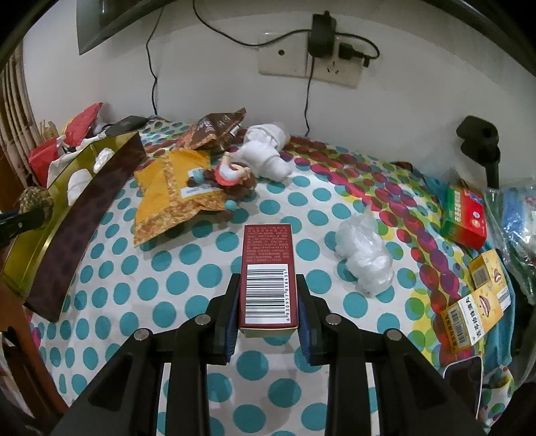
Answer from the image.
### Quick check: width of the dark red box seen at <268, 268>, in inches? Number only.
1.1

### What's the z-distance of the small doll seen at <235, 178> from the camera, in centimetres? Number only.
19.2

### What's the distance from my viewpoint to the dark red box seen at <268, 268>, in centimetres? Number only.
10.6

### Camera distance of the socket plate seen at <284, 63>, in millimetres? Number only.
263

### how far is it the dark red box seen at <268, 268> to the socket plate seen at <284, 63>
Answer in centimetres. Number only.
33.5

